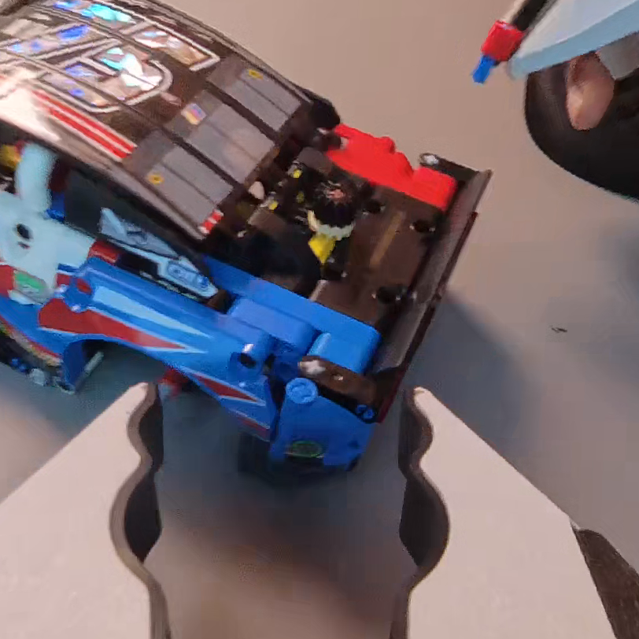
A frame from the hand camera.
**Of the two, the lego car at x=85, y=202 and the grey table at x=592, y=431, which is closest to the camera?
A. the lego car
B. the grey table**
A

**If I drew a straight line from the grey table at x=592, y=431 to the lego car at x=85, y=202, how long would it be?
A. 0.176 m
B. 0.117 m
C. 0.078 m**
A

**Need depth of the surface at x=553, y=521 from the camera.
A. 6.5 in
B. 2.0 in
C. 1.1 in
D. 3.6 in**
D

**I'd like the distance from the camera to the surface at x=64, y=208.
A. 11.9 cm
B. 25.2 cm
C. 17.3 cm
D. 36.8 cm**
C

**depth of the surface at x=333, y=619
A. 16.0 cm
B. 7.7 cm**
A

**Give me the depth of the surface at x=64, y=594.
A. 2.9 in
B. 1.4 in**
A

